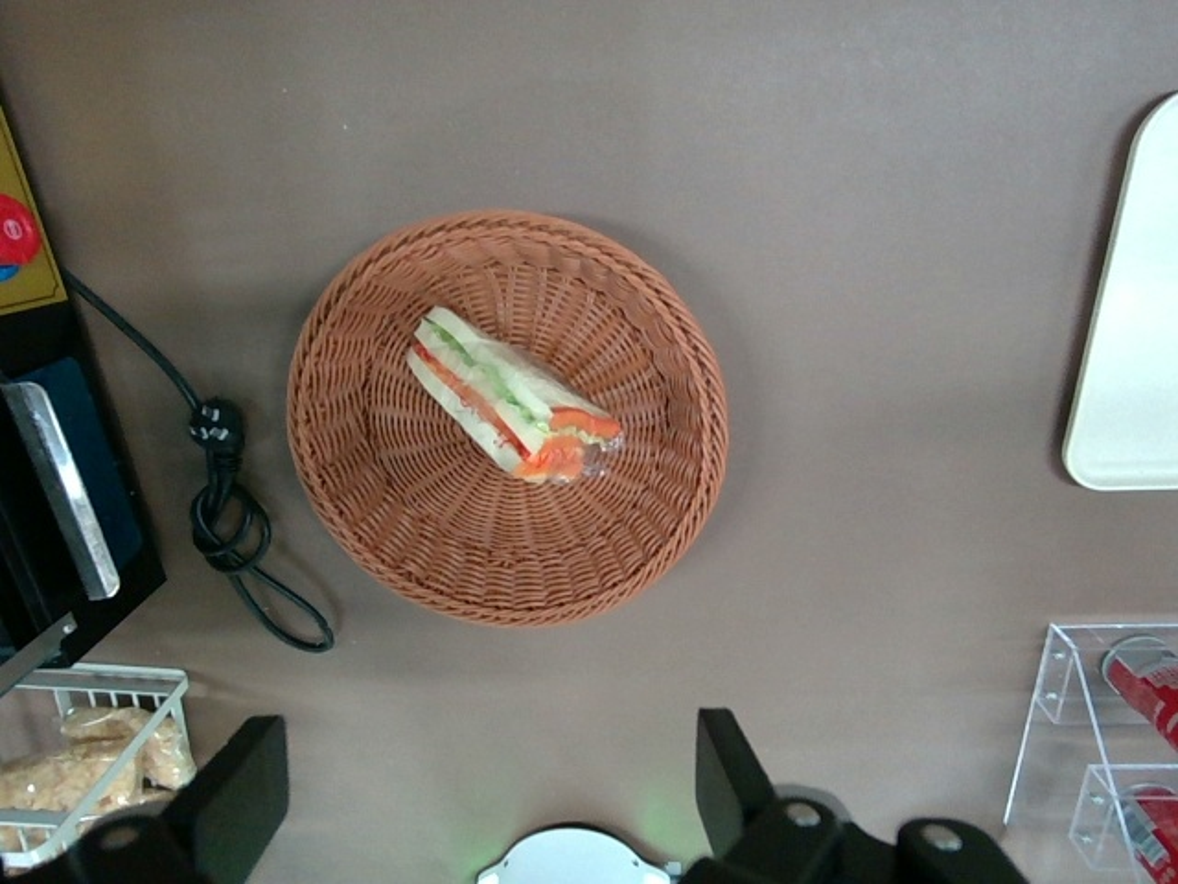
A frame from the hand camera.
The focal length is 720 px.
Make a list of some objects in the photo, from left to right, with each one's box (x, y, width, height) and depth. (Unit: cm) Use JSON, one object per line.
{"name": "white plastic basket", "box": [0, 663, 188, 206], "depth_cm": 50.8}
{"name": "bread in plastic bag", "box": [0, 740, 144, 111], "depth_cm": 57.0}
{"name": "bread in plastic bag", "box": [61, 707, 136, 83], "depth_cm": 61.3}
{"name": "brown wicker basket", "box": [287, 212, 442, 414], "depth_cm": 53.3}
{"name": "wrapped sandwich", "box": [407, 308, 215, 175], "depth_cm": 39.6}
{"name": "clear acrylic rack", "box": [1001, 622, 177, 262], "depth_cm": 64.7}
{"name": "white plastic tray", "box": [1064, 96, 114, 394], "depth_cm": 50.8}

